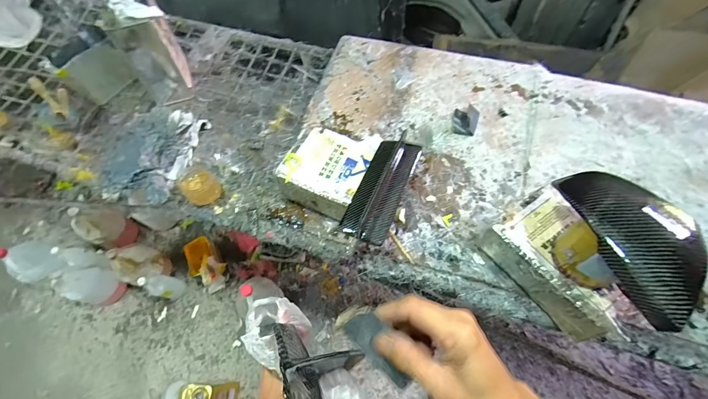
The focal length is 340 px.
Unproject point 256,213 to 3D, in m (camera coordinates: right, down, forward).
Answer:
(-0.227, 0.033, 0.801)

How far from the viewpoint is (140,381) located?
1.31 meters

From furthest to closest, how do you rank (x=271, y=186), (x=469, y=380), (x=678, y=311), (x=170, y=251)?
1. (x=170, y=251)
2. (x=271, y=186)
3. (x=678, y=311)
4. (x=469, y=380)

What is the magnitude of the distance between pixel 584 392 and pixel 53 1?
7.213ft

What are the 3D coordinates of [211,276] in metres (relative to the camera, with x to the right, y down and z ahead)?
(-0.538, 0.290, 1.289)

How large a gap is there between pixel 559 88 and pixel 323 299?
1078 millimetres

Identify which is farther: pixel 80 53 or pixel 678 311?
pixel 80 53

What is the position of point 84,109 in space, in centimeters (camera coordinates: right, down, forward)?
(-74.3, -24.9, 94.5)

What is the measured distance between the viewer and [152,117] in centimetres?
93.2

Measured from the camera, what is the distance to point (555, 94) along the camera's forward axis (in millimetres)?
873

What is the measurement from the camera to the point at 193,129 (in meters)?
0.91

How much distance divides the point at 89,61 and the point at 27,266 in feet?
2.90

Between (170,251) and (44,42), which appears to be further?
(170,251)

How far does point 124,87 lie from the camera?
39.10 inches

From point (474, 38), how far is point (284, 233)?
4.354ft

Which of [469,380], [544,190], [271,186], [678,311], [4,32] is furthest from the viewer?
[4,32]

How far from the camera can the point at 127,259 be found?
4.253 ft

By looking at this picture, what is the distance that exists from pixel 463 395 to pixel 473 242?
51.1 centimetres

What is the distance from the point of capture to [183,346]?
136.0 cm

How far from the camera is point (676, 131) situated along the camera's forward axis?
79.3 cm

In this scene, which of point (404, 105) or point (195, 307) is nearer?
point (404, 105)

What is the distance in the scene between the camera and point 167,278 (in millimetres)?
1402

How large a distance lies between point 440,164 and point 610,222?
1.326 ft
